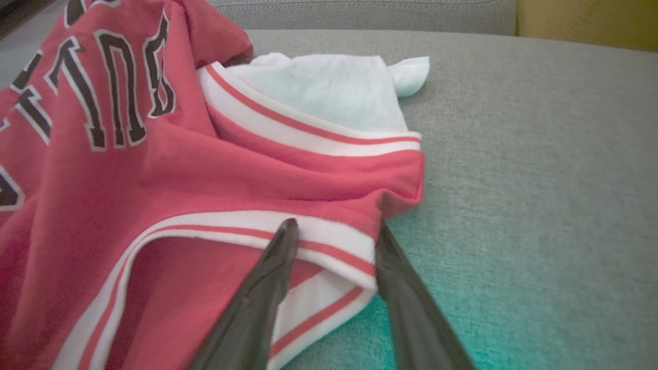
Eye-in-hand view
Question: What's the range from the camera to the spot at pixel (611, 187)?
(A) 112mm
(B) 233mm
Answer: (A) 112mm

Question: Please determine how far apart the spot at pixel (605, 281) and the spot at pixel (609, 310) are.
Answer: 10mm

Question: Need depth of the spot at pixel (605, 225) from the camera.
(A) 49mm
(B) 102mm
(C) 11mm
(D) 23mm
Answer: (B) 102mm

Question: Can you measure the spot at pixel (604, 347) to the spot at pixel (150, 28)?
(A) 407mm
(B) 282mm
Answer: (B) 282mm

Question: Of the two, the spot at pixel (605, 281) and the spot at pixel (150, 28), which is closest to the camera?
(A) the spot at pixel (605, 281)
(B) the spot at pixel (150, 28)
Answer: (A) the spot at pixel (605, 281)

Question: Can you tell me which is farther away, the spot at pixel (609, 310) or the spot at pixel (438, 102)?
(A) the spot at pixel (609, 310)
(B) the spot at pixel (438, 102)
Answer: (B) the spot at pixel (438, 102)

Question: How far does the spot at pixel (604, 347) lie from the point of view of this shot?
(A) 41mm
(B) 83mm
Answer: (B) 83mm

Question: what is distance between the spot at pixel (438, 102) and the spot at pixel (611, 187)
(A) 94mm
(B) 64mm
(C) 139mm
Answer: (A) 94mm

